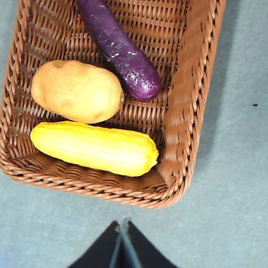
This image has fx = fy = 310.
distance the eggplant at (x=119, y=48) and the tuber at (x=77, y=91)
A: 2.7 centimetres
B: 6.1 centimetres
C: 4.0 centimetres
D: 1.8 centimetres
=> B
How far do you reckon the basket at (x=184, y=115) is from the corn cob at (x=95, y=148)?
A: 9.1 centimetres
B: 4.3 centimetres
=> A
Longest visible extent of the tuber at (x=77, y=91)?
A: 4.3 centimetres
B: 9.1 centimetres
=> B
How wide is the tuber at (x=77, y=91), for grasping purposes?
A: 11.1 centimetres
B: 5.6 centimetres
=> B
